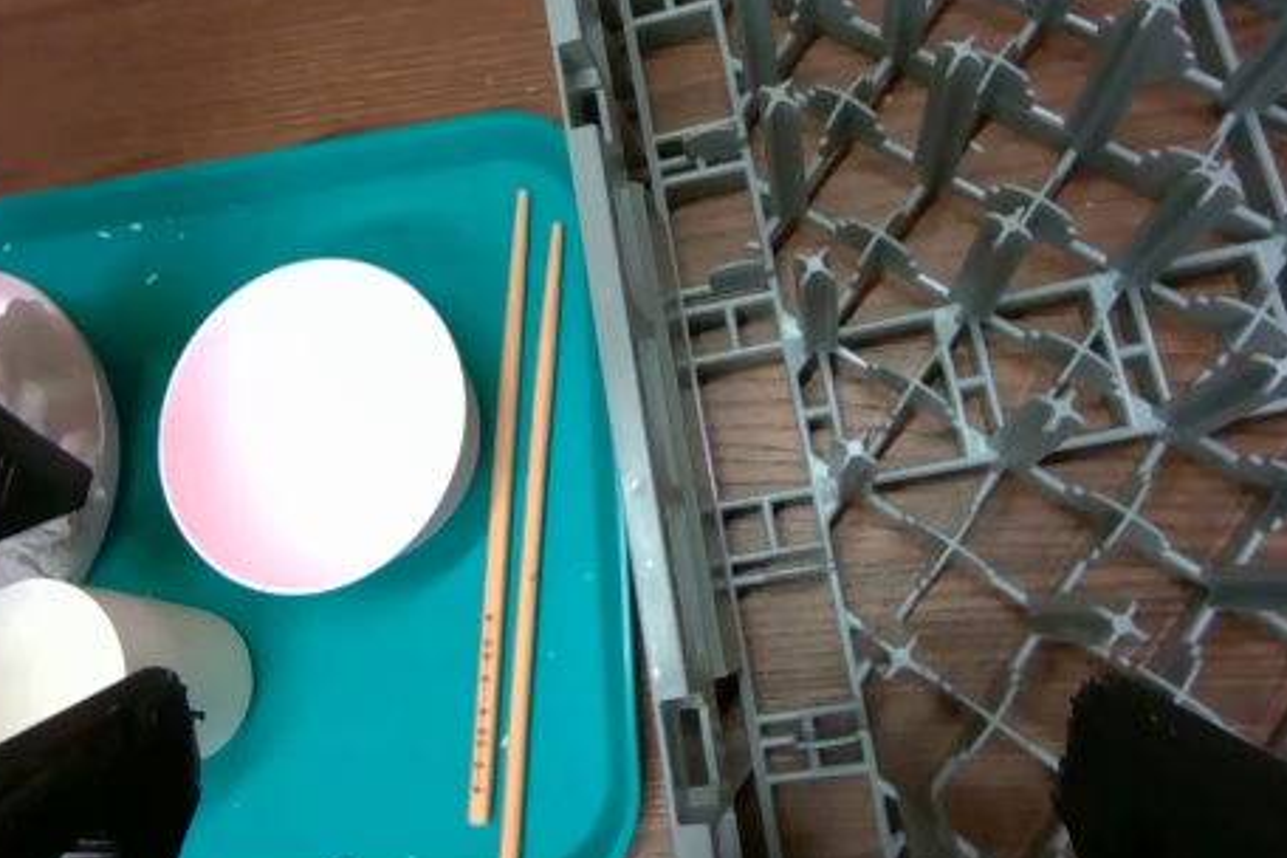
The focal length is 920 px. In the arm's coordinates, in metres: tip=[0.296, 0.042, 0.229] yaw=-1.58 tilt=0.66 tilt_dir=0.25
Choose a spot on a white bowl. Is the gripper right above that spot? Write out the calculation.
White bowl: at (317, 421)
Where the gripper would land: (760, 623)
Error right in the image: about -0.173 m
Error up in the image: about 0.074 m
Image right, in the arm's axes = (cos(yaw), sin(yaw)) = (cos(-1.58), sin(-1.58)) = (-0.009, -1.000)
Image up, in the arm's axes = (-sin(yaw), cos(yaw)) = (1.000, -0.009)
Move = error right * image right + error up * image up = -0.173 * (-0.009, -1.000) + 0.074 * (1.000, -0.009) = (0.076, 0.172) m
Goal = tip + move = (0.296, 0.042) + (0.076, 0.172) = (0.372, 0.214) m
Distance to move = sqrt(0.076^2 + 0.172^2) = 0.188 m
Lined up (within 0.02 m)? 0.188 >= 0.02, so no
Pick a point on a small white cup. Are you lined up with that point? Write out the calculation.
Small white cup: at (49, 642)
Where the gripper would land: (760, 623)
Error right in the image: about -0.219 m
Error up in the image: about -0.008 m
Image right, in the arm's axes = (cos(yaw), sin(yaw)) = (cos(-1.58), sin(-1.58)) = (-0.009, -1.000)
Image up, in the arm's axes = (-sin(yaw), cos(yaw)) = (1.000, -0.009)
Move = error right * image right + error up * image up = -0.219 * (-0.009, -1.000) + (-0.008) * (1.000, -0.009) = (-0.006, 0.219) m
Goal = tip + move = (0.296, 0.042) + (-0.006, 0.219) = (0.290, 0.261) m
Distance to move = sqrt((-0.006)^2 + 0.219^2) = 0.219 m
Lined up (within 0.02 m)? 0.219 >= 0.02, so no
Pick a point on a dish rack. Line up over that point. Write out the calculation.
Dish rack: at (1059, 159)
Where the gripper would land: (760, 623)
Error right in the image: about 0.111 m
Error up in the image: about 0.165 m
Image right, in the arm's axes = (cos(yaw), sin(yaw)) = (cos(-1.58), sin(-1.58)) = (-0.009, -1.000)
Image up, in the arm's axes = (-sin(yaw), cos(yaw)) = (1.000, -0.009)
Move = error right * image right + error up * image up = 0.111 * (-0.009, -1.000) + 0.165 * (1.000, -0.009) = (0.164, -0.112) m
Goal = tip + move = (0.296, 0.042) + (0.164, -0.112) = (0.460, -0.070) m
Distance to move = sqrt(0.164^2 + (-0.112)^2) = 0.199 m
Lined up before the move (within 0.02 m)? 0.199 >= 0.02, so no
